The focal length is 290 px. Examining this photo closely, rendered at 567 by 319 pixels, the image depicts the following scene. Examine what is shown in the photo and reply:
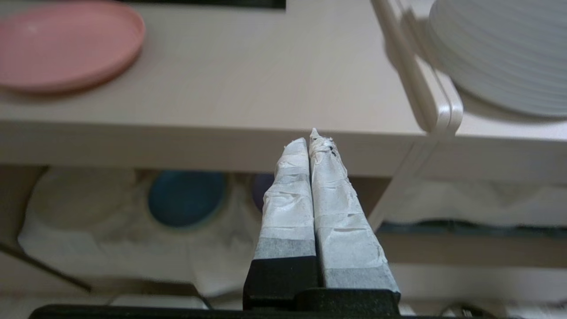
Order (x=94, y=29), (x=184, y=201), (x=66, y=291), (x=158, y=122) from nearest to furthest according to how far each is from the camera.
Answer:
(x=158, y=122)
(x=94, y=29)
(x=184, y=201)
(x=66, y=291)

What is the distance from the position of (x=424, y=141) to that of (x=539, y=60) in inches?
5.09

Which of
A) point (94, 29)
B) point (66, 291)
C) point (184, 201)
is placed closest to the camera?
point (94, 29)

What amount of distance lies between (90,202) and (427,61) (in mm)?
823

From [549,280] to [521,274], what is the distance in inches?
4.24

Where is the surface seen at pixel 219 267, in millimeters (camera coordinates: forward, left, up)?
(727, 169, -275)

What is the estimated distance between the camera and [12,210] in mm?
681

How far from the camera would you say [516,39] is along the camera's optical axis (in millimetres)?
279

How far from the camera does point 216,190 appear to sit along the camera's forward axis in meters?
0.709

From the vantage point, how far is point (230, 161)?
36.0 centimetres

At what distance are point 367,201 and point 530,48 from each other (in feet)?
0.990

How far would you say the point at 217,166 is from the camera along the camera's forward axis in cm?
36.9

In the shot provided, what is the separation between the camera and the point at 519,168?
0.358 meters

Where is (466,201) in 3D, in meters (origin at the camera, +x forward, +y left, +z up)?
(0.633, -0.406, -0.091)

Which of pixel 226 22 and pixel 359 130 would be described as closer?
pixel 359 130

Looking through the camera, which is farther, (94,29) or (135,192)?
(135,192)

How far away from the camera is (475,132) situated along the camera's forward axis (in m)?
0.311

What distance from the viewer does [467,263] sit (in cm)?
73.8

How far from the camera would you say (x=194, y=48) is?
0.381 metres

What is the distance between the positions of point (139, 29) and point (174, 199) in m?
0.453

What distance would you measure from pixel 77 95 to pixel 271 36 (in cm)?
25.5

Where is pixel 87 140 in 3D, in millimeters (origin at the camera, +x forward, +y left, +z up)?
(328, 231, 24)
